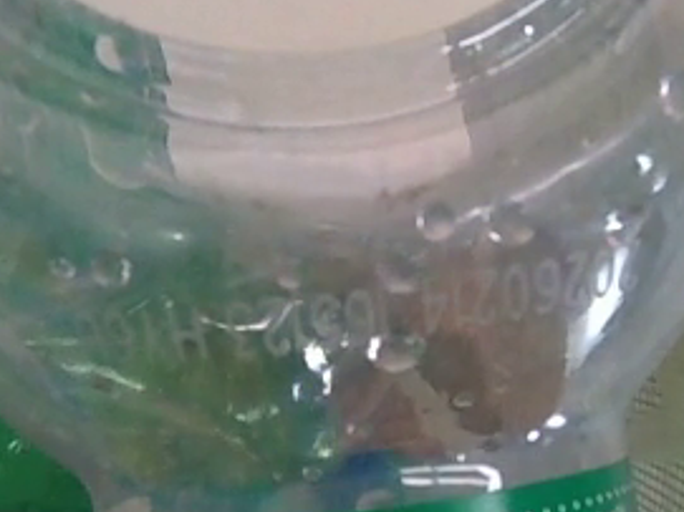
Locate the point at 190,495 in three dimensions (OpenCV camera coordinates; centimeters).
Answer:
(-1.0, 1.6, 6.7)

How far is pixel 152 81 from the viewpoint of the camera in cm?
8.1

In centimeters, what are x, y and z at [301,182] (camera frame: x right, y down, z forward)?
(-0.3, -0.5, 7.7)

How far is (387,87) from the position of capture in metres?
0.08

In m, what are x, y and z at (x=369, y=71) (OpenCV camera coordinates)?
(0.002, -0.014, 0.080)

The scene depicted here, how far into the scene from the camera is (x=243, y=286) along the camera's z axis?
7.3cm

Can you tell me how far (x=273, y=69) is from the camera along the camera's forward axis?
79 millimetres

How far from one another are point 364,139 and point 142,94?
1.8 centimetres

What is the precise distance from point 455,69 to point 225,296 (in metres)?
0.03

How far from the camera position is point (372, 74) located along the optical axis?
0.261 ft

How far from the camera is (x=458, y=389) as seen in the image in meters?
0.07

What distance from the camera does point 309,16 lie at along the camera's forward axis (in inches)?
3.11

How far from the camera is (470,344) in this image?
70 millimetres

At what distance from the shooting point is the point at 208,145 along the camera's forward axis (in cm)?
7.9
